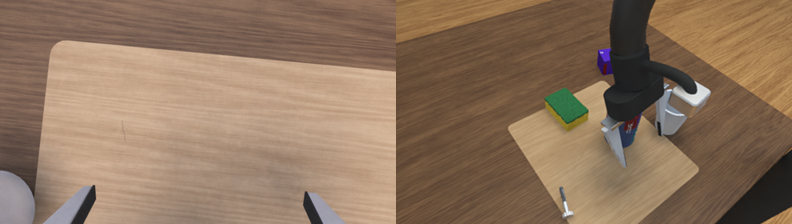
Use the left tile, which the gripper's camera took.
Prompt: What depth does the camera see pixel (19, 41) at?
Response: Around 0.239 metres

Prompt: Give me the depth of pixel (301, 43).
Response: Around 0.227 metres

Prompt: Compute the norm of the vector from pixel (393, 32) to pixel (19, 41).
Response: Around 0.242 metres

Prompt: Where along the depth axis is pixel (393, 32), counting from the camera?
Response: Around 0.223 metres

Prompt: Camera-to-pixel (232, 142) range?
Response: Around 0.228 metres

Prompt: So how far away from us is pixel (5, 221) in this picture?
Response: Around 0.196 metres

